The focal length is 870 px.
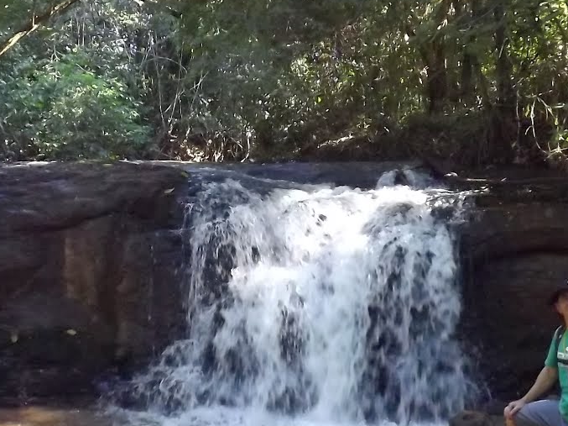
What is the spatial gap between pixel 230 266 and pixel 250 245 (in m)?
0.32

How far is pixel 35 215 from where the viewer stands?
9.46 m

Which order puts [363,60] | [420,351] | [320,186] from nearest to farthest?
[420,351]
[320,186]
[363,60]

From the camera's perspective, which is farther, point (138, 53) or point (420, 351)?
point (138, 53)

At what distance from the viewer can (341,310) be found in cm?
899

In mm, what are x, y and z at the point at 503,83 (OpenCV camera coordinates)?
(2590, -1541, 10820)

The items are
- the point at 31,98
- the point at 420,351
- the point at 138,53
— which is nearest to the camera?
the point at 420,351

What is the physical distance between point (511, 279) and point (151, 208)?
386cm

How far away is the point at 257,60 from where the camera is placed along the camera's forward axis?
1204 centimetres

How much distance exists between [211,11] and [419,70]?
3.23m

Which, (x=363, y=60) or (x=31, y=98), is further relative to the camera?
(x=31, y=98)

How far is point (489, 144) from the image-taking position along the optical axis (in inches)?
446

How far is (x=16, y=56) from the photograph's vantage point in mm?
15284

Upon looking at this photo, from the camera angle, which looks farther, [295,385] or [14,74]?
[14,74]

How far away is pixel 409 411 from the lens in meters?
8.49

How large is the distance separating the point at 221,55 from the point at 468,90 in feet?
11.4

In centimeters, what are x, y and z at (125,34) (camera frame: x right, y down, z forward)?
(-352, -393, 1902)

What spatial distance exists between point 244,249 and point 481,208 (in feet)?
8.18

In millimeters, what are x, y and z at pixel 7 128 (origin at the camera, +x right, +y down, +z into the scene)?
(-4851, -1493, 14878)

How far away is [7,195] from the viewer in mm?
9620

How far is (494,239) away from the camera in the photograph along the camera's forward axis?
8825 mm

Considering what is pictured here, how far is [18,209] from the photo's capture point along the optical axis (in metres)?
9.50

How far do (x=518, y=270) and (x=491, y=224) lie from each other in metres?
0.51
